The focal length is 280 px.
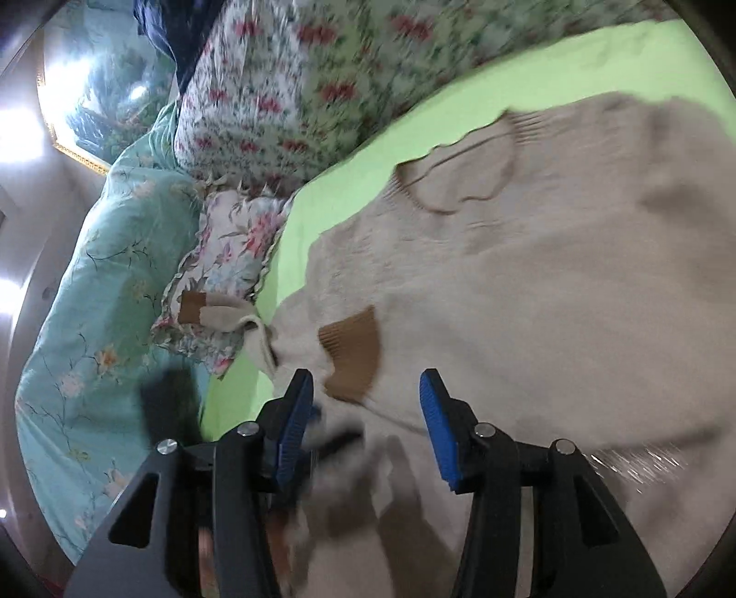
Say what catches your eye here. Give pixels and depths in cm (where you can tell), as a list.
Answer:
- teal quilt [92,299]
- sweater [529,285]: 14.6 cm
- folded cuff [354,354]: 23.8 cm
- neckline [456,184]: 21.8 cm
- floral pillow [221,276]: 52.9 cm

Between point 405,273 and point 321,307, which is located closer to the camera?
point 405,273

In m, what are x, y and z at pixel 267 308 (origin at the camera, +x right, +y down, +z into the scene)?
(-0.178, 0.007, 0.490)

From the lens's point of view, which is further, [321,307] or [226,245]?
[226,245]

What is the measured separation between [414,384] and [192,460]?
143 mm

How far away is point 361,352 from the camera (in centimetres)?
23.2

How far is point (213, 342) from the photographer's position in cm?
55.5

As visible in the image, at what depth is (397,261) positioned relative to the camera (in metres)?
0.24

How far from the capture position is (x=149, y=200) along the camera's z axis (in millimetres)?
473

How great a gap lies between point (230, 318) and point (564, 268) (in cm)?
56.6

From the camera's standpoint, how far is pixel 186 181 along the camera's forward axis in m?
0.55

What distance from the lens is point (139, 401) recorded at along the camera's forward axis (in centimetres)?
44.9

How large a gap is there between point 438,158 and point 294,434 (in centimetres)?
25.9

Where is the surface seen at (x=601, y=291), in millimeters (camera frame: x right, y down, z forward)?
(120, -7, 108)

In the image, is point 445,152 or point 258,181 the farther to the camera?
point 258,181

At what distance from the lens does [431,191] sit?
0.785ft

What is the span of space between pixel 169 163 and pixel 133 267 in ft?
0.95

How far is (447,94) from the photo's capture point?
0.869 ft
